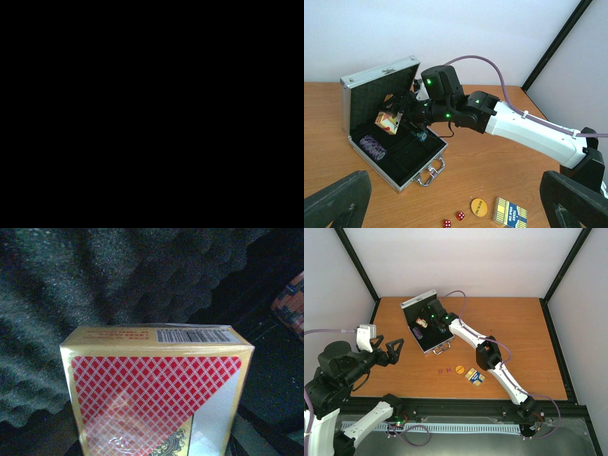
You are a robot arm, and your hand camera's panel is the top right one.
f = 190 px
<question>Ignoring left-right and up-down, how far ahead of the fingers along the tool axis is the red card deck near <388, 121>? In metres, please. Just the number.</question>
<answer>0.352</answer>
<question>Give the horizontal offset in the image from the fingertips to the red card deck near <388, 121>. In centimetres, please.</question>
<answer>17.1 left</answer>
